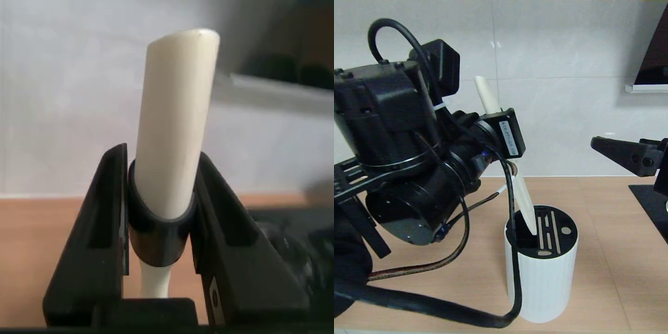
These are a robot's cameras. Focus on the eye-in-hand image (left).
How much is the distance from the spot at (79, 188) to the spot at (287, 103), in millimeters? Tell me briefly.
The Euclidean distance from the spot at (79, 188) to the spot at (287, 103) measures 578 mm.
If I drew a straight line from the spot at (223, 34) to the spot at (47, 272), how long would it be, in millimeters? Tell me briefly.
The 3D distance between the spot at (223, 34) and the spot at (47, 272) comes to 592 mm.
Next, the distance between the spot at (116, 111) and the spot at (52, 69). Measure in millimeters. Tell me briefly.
The straight-line distance between the spot at (116, 111) and the spot at (52, 69) is 169 mm.
